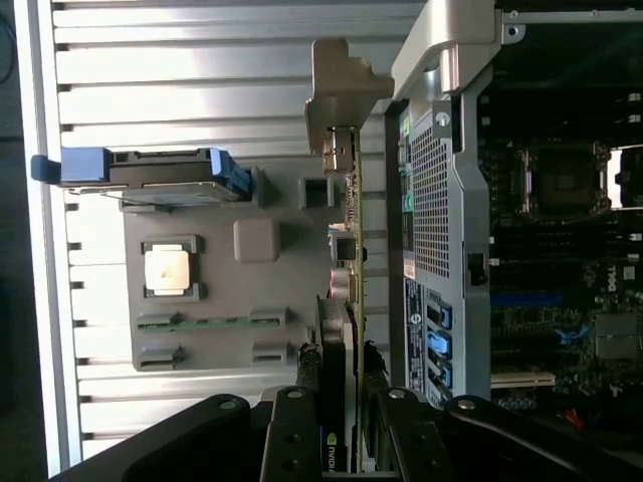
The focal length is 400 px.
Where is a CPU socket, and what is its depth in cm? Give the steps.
Position in the image: (566, 175)
Endpoints: (524, 180), (606, 180)
Apparent span = 606 - 524 = 82 px
Actual span: about 8.3 cm
Depth = focal length * actual span / apparent span = 400 * 8.3 / 82 = 40.5 cm
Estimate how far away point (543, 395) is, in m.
0.40
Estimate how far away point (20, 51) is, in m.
0.39
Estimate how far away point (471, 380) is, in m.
0.24
